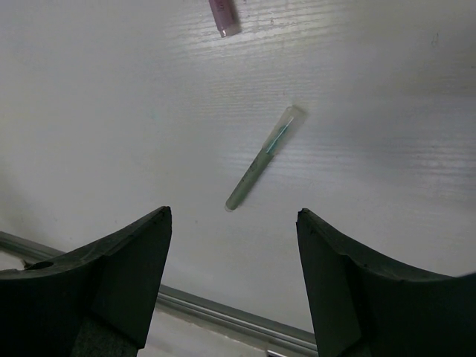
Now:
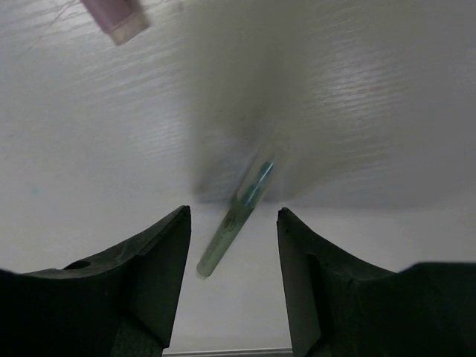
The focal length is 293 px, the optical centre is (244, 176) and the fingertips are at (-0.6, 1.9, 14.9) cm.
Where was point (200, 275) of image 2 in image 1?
[227, 208]
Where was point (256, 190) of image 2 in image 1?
[274, 143]
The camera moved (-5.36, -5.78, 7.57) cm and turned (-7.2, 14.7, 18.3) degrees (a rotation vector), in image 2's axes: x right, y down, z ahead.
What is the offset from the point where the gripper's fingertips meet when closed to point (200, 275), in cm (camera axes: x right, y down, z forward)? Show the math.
Same point in image 1: (227, 208)
Lens distortion: small
Without the rotation = (227, 208) rotated by (7.2, -14.7, -18.3) degrees = (156, 188)
Disparity in y = 188 − 275 = -87 px
Pixels from centre = 188 − 176 = 12 px
Depth = (focal length × move down − pixels from centre × move ahead) / disparity = (293 × (-5.78) − 12 × 7.57) / (-87) = (-1693.54 − 90.84) / (-87) = -1784.38 / (-87) = 20.5 cm
Right of the camera = (x − centre x) × depth / focal length = (200 − 244) × 20.5 / 293 = -3.1 cm
Down from the camera = (y − centre y) × depth / focal length = (275 − 176) × 20.5 / 293 = 6.9 cm
From the fingertips = (right, down, depth) − fingertips = (-3.1, 6.9, 20.5) − (-0.6, 1.9, 14.9) = (-2.5, 5.0, 5.6) cm
Between the fingers? no
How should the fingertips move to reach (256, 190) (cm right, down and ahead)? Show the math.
Same point in image 1: (274, 143)
Lens distortion: small
Without the rotation = (274, 143) rotated by (7.2, -14.7, -18.3) degrees = (181, 109)
Disparity in y = 109 − 190 = -81 px
Pixels from centre = 109 − 176 = -67 px
Depth = (focal length × move down − pixels from centre × move ahead) / disparity = (293 × (-5.78) − (-67) × 7.57) / (-81) = (-1693.54 − (-507.19)) / (-81) = -1186.35 / (-81) = 14.6 cm
Right of the camera = (x − centre x) × depth / focal length = (256 − 244) × 14.6 / 293 = 0.6 cm
Down from the camera = (y − centre y) × depth / focal length = (190 − 176) × 14.6 / 293 = 0.7 cm
From the fingertips = (right, down, depth) − fingertips = (0.6, 0.7, 14.6) − (-0.6, 1.9, 14.9) = (1.2, -1.2, -0.3) cm
Between the fingers? maybe
